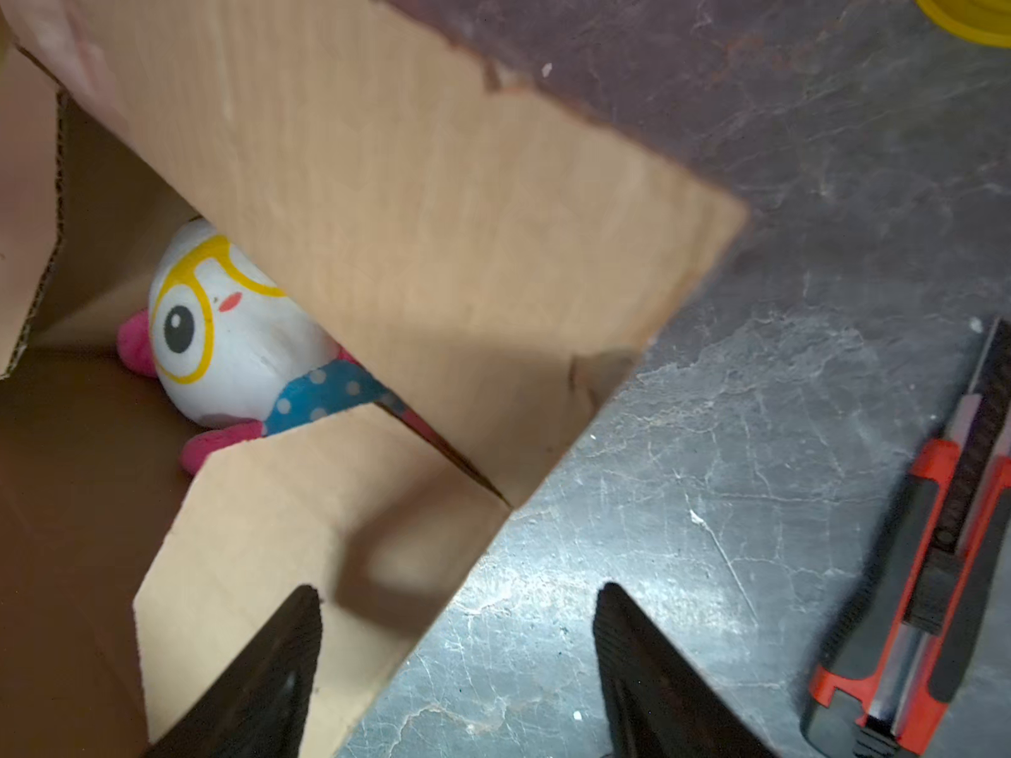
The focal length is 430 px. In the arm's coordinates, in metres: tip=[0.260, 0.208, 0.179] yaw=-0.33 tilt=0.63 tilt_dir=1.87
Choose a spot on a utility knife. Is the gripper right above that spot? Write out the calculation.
Utility knife: at (941, 558)
Going straight down, the gripper lands at: (447, 611)
Error right in the picture ~ 0.157 m
Error up in the picture ~ -0.021 m (measured parallel to the ground, though from here the point appears above the landing spot)
Picture right, in the arm's axes = (cos(yaw), sin(yaw)) = (cos(-0.33), sin(-0.33)) = (0.946, -0.324)
Picture up, in the arm's axes = (-sin(yaw), cos(yaw)) = (0.324, 0.946)
Move = error right * picture right + error up * picture up = 0.157 * (0.946, -0.324) + (-0.021) * (0.324, 0.946) = (0.142, -0.071) m
New position = tip + move = (0.260, 0.208) + (0.142, -0.071) = (0.402, 0.137) m
Length of the move = sqrt(0.142**2 + (-0.071)**2) = 0.159 m
Lined up (within 0.02 m)? 0.159 >= 0.02, so no
